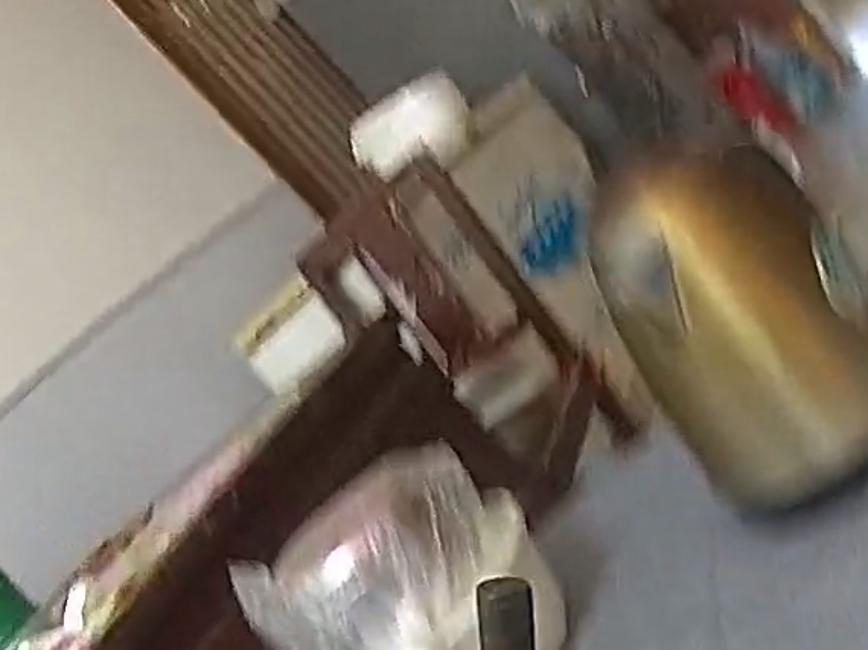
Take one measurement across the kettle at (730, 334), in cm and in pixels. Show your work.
Real span ≈ 12.8 cm
Edges: (652, 399), (832, 251)
Span in pixels = √((832 - 652)² + (399 - 251)²) = 233 px
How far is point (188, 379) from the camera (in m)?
2.057
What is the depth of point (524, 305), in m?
1.688
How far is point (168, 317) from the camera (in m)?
2.086
